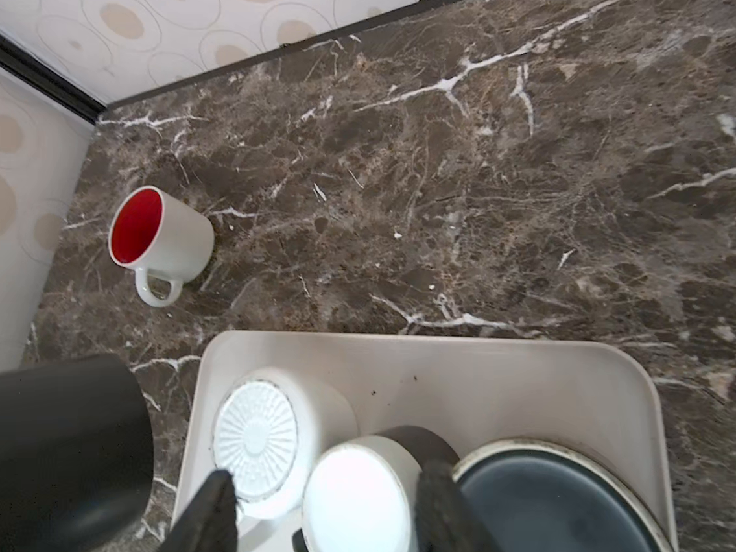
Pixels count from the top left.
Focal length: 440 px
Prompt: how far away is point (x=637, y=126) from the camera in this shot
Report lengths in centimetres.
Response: 34.5

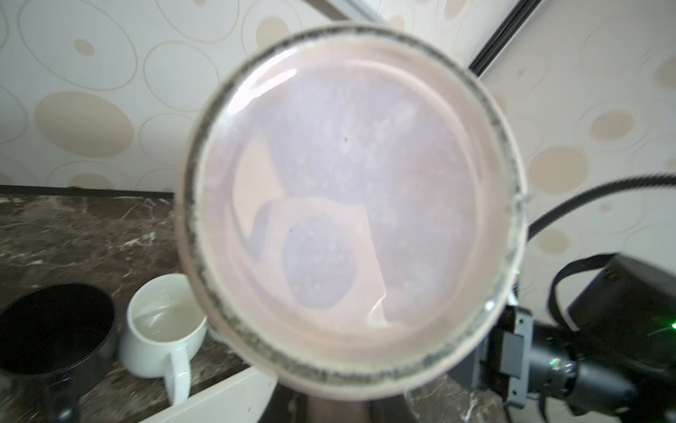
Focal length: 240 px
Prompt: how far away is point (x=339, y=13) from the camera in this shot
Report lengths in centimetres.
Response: 39.8

